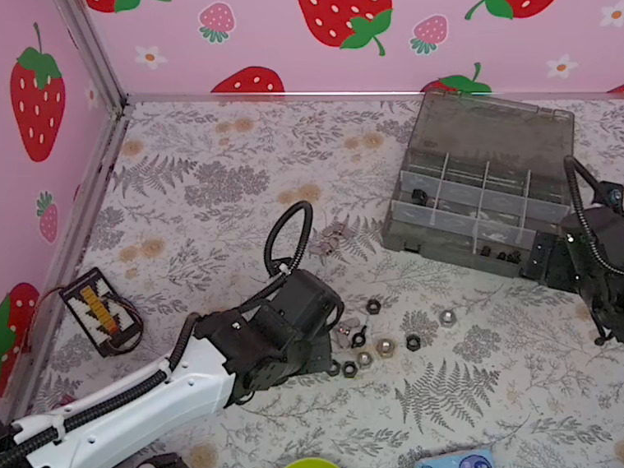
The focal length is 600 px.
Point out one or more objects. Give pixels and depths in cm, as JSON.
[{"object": "small black framed card", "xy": [97, 308], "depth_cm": 92.6}, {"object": "grey plastic compartment organizer box", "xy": [489, 163], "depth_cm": 114.9}]
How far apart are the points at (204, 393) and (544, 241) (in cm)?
45.8
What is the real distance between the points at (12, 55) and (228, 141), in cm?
38.5
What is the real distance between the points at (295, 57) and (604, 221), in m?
0.728
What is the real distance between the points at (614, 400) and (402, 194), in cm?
45.7
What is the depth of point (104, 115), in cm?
125.8
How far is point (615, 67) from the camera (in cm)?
121.6
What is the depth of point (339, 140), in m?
1.164
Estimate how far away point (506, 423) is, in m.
0.840
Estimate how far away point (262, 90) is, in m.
1.270
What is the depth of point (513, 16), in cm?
112.5
